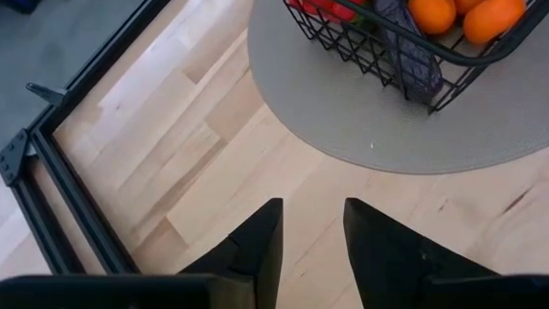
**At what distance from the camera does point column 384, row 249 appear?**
approx. 0.07 m

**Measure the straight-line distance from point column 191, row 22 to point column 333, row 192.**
approx. 0.30 m

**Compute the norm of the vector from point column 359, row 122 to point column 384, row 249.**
approx. 0.24 m

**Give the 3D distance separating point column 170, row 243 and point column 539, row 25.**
approx. 0.41 m

